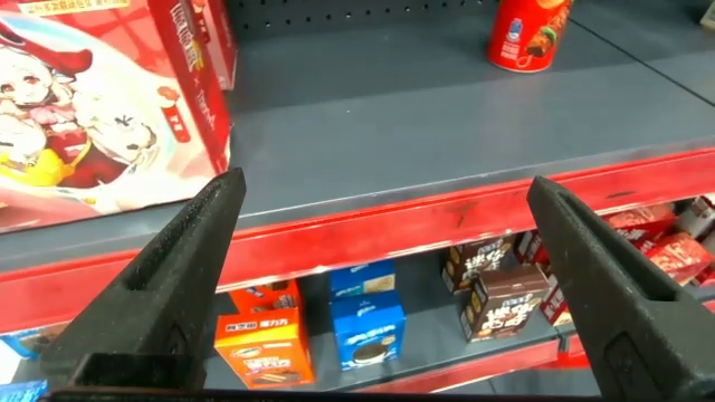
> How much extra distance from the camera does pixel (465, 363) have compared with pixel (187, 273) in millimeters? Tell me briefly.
With pixel (187, 273) set to zero depth, pixel (465, 363) sits at 494 mm.
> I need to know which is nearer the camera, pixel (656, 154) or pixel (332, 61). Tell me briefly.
Checking pixel (656, 154) against pixel (332, 61), the one with less depth is pixel (656, 154).
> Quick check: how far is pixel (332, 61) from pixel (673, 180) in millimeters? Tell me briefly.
distance from pixel (332, 61) to pixel (673, 180) is roughly 325 mm
